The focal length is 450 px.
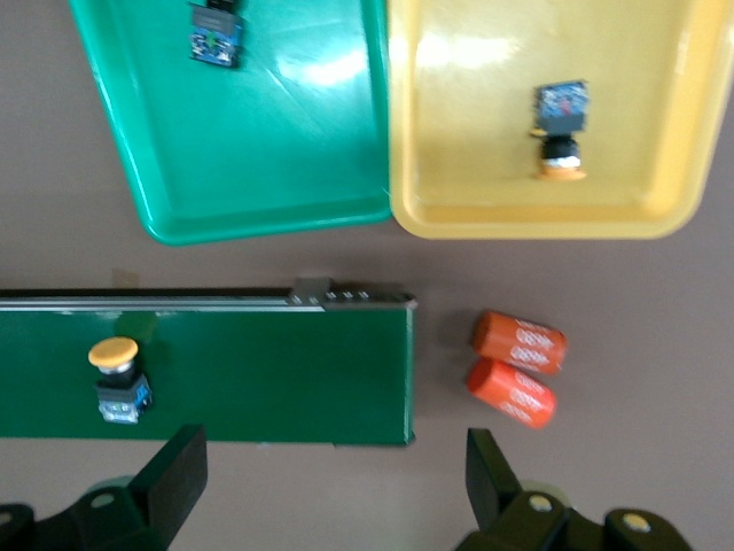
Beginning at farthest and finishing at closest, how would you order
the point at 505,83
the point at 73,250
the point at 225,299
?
the point at 73,250, the point at 225,299, the point at 505,83

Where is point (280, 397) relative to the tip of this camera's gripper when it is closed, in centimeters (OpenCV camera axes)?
(-7.6, 5.7, 26.5)

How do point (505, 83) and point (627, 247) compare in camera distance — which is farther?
point (627, 247)

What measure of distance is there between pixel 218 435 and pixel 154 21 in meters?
0.389

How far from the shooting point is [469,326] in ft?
1.538

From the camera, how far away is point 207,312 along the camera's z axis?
0.400 meters

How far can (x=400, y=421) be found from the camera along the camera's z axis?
1.425ft

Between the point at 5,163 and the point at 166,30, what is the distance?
217 millimetres

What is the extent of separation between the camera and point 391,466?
21.46 inches

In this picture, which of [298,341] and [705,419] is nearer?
[298,341]

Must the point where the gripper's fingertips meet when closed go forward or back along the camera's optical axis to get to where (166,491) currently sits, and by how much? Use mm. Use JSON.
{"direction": "back", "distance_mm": 43}

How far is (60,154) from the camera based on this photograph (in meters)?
0.426

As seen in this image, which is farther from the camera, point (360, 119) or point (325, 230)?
point (325, 230)

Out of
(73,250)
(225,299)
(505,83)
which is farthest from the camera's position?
(73,250)

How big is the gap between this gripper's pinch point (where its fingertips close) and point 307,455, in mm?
419

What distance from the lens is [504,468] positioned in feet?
0.396

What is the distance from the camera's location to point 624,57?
366mm

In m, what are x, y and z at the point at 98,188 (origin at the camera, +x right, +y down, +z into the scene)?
(-0.270, -0.088, 0.437)

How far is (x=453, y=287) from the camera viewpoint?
1.487 feet

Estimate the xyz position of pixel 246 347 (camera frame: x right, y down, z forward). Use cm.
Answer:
(-11.5, 6.5, 41.1)

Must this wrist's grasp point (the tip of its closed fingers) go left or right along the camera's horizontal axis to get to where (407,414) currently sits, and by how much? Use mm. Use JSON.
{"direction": "right", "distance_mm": 48}

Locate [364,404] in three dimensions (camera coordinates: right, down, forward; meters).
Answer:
(-0.006, 0.122, 0.428)

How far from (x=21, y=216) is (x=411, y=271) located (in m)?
0.405

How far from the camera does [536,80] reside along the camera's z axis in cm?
37.6

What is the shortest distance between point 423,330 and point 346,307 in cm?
11.7

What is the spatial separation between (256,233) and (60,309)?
0.641ft

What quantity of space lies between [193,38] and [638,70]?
0.369m
